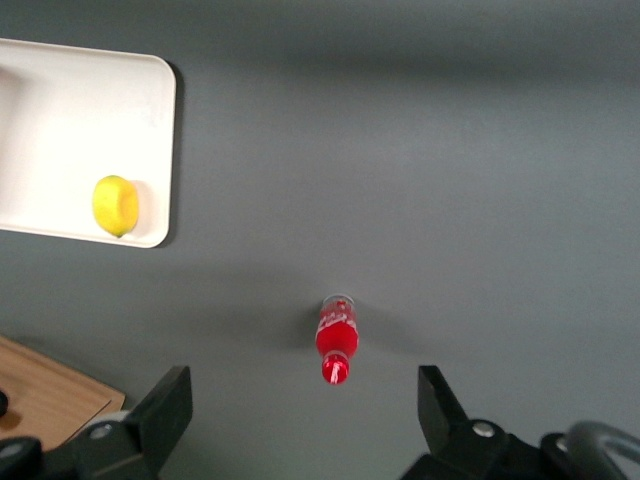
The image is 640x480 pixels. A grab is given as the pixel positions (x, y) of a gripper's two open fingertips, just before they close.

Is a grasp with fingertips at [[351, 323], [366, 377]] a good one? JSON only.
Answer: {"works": false, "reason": "misses"}

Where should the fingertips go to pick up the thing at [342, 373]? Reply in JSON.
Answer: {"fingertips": [[313, 350], [359, 354]]}

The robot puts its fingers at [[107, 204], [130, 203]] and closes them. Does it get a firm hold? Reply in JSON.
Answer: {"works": false, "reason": "too_narrow"}

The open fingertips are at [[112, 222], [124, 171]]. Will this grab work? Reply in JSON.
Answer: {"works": false, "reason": "finger_hits_object"}

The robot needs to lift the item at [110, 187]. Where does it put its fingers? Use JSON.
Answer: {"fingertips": [[88, 202], [149, 209]]}

